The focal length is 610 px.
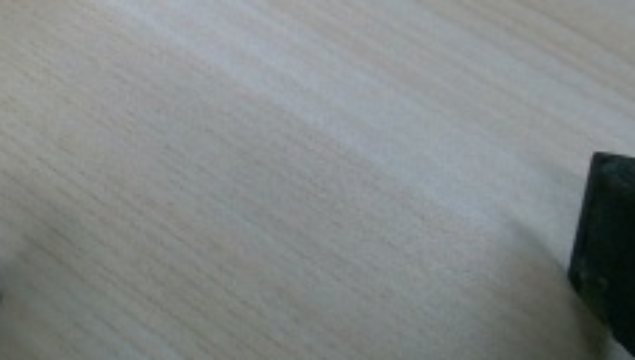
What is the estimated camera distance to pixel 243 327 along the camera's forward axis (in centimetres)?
10.7

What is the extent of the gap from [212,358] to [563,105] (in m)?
0.086

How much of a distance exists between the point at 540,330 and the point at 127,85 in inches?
3.54

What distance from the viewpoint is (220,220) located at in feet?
0.374

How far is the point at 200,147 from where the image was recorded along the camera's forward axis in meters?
0.119

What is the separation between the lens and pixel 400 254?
11.6 cm

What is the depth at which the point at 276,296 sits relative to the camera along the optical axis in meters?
0.110

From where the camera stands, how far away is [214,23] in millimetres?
131

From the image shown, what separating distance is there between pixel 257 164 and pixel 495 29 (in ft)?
0.200

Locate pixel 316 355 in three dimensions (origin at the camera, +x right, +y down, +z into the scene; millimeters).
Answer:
(-1, 30, 107)

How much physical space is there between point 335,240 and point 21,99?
71mm

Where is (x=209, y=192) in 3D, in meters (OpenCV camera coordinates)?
(-0.021, 0.002, 0.116)

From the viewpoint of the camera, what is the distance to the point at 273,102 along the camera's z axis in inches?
4.91

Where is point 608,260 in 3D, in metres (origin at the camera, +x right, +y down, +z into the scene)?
(0.038, 0.010, 0.090)

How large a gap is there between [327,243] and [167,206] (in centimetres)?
3.1

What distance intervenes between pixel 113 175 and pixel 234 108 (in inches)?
1.09

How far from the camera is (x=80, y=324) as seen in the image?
104 millimetres

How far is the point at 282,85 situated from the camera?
0.126m
